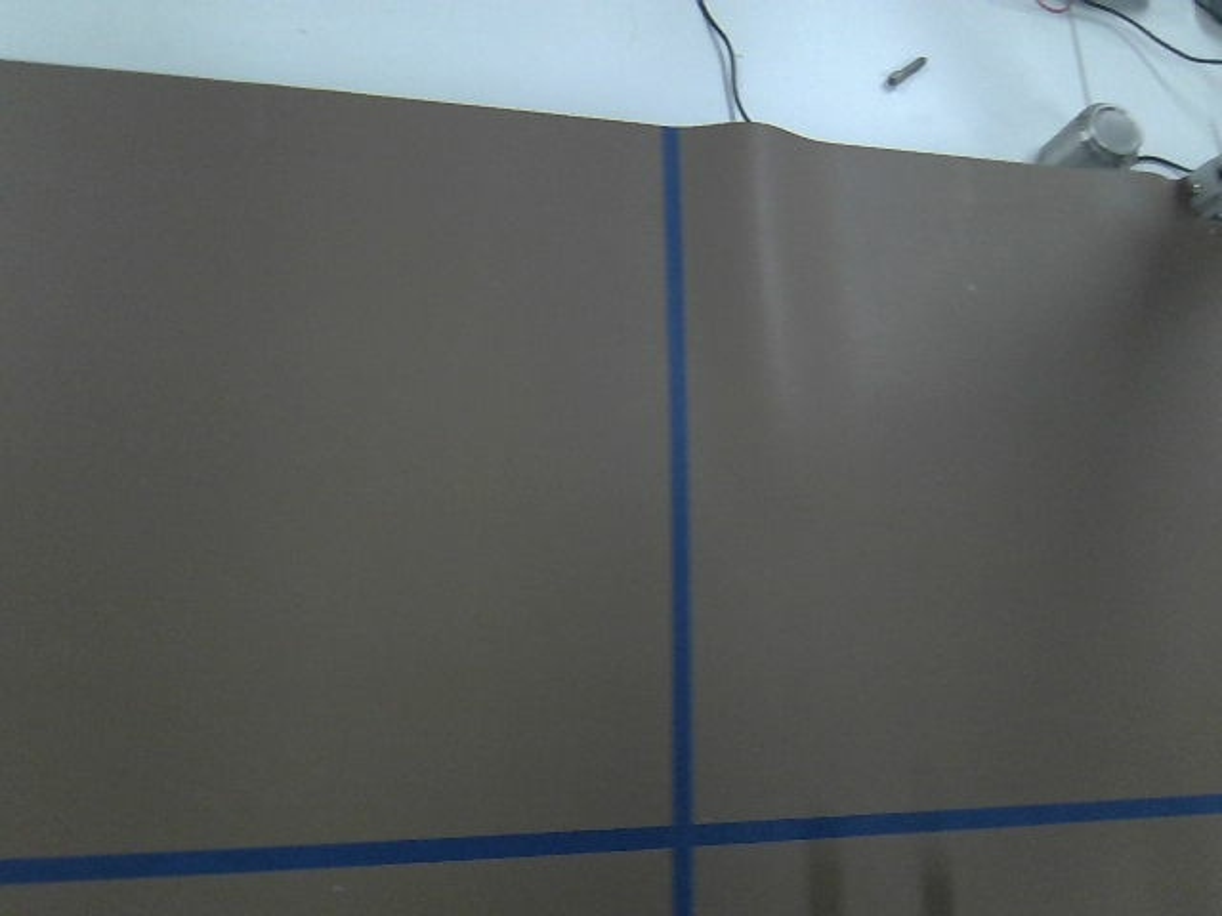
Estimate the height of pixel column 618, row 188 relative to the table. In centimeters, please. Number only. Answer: 0.0
